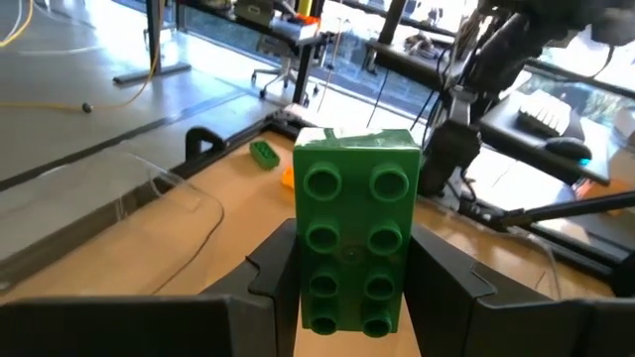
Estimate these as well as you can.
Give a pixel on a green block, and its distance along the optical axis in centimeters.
<358, 228>, 8.8 cm
